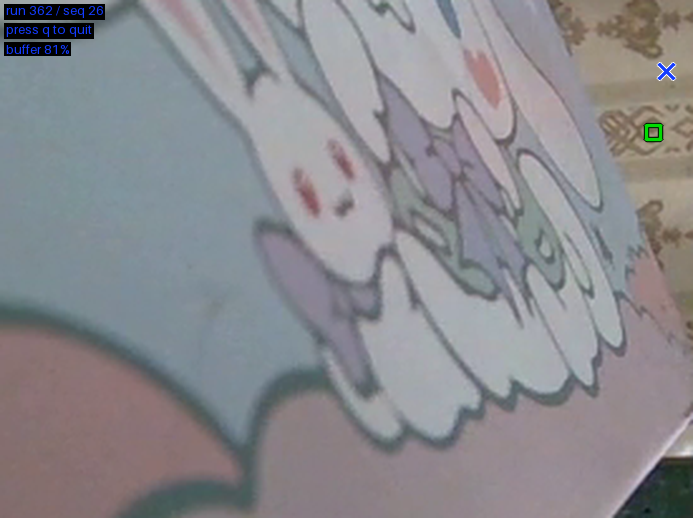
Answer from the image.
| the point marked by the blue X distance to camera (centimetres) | 67.6 |
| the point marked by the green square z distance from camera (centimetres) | 67.7 |
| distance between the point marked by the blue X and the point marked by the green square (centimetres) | 3.9 |
